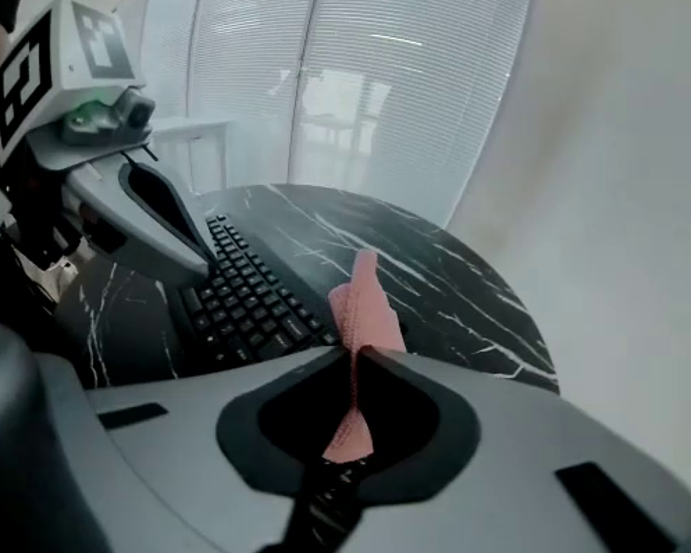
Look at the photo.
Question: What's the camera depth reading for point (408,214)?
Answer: Roughly 0.533 m.

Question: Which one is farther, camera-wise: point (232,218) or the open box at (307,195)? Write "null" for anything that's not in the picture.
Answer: null

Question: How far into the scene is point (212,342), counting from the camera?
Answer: Roughly 0.193 m.

